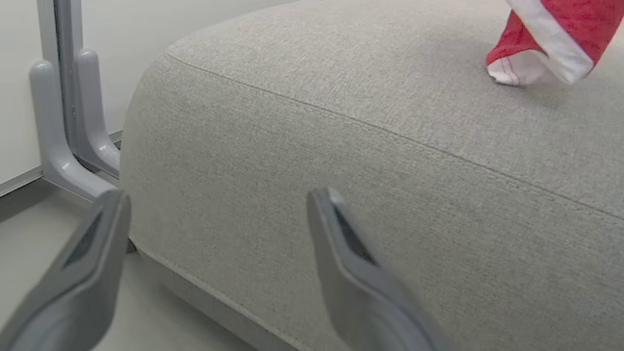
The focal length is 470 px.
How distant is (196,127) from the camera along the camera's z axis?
1.326 feet

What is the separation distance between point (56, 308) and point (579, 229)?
30.9 centimetres

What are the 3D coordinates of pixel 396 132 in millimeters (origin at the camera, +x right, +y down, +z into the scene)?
(59, -31, 349)

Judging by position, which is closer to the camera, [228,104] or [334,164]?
[334,164]

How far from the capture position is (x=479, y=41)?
0.468 metres

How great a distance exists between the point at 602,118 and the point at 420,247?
161 millimetres

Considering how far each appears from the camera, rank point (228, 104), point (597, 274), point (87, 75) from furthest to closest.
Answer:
point (87, 75), point (228, 104), point (597, 274)

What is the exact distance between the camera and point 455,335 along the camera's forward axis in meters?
0.346

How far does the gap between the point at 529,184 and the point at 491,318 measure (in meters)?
0.091

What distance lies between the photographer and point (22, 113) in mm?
597

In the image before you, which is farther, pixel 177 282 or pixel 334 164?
pixel 177 282

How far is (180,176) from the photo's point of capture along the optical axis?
1.401 feet

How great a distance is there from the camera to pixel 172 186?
438mm

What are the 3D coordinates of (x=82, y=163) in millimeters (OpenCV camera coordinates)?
(-380, -19, 732)

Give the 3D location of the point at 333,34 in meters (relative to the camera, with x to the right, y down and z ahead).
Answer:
(0.020, -0.134, 0.451)

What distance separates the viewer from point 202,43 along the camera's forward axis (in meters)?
0.444

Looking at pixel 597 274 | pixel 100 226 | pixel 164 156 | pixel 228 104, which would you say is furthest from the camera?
pixel 164 156

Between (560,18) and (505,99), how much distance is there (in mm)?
63

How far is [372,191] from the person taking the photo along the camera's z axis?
0.346m

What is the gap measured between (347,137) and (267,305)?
18.0 centimetres

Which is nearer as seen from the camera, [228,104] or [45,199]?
[228,104]

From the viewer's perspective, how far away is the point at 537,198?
0.316 metres

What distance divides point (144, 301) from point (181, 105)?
303 mm
